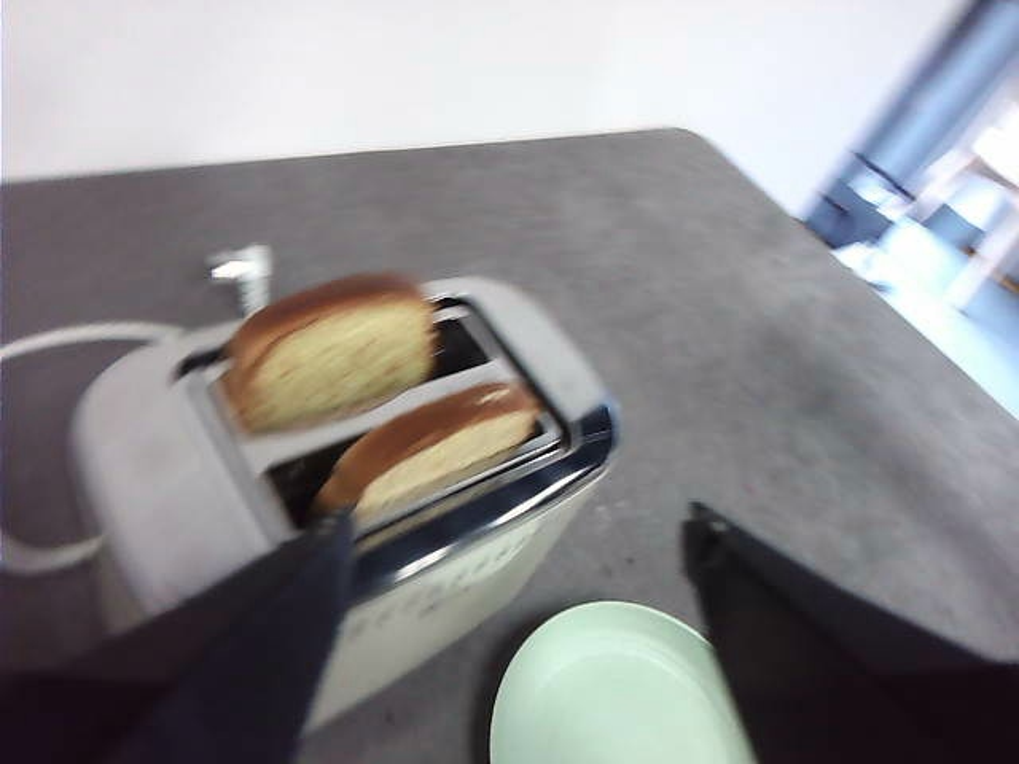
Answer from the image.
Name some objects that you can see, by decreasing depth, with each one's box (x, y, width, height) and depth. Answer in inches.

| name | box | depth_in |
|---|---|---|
| light green plate | [490, 602, 263, 162] | 19.1 |
| bread slice | [223, 274, 212, 157] | 13.3 |
| silver toaster | [72, 279, 546, 448] | 11.6 |
| bread slice | [315, 384, 225, 138] | 11.5 |

